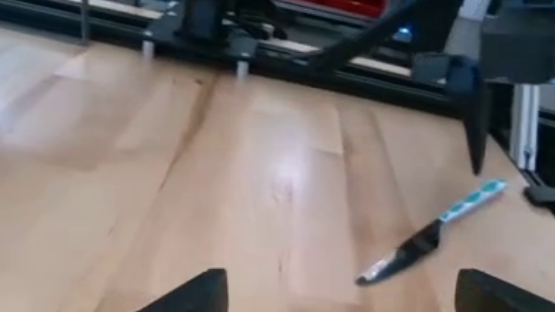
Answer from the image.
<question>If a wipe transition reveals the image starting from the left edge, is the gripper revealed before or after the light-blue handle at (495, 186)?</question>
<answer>Before.</answer>
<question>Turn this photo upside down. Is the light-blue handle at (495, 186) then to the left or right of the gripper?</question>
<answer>Left.</answer>
